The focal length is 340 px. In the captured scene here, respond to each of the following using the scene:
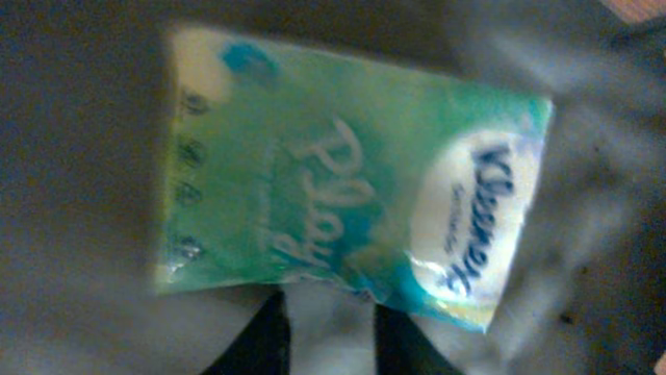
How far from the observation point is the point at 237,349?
64 millimetres

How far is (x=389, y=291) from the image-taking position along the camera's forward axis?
0.322 feet

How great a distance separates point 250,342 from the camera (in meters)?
0.067
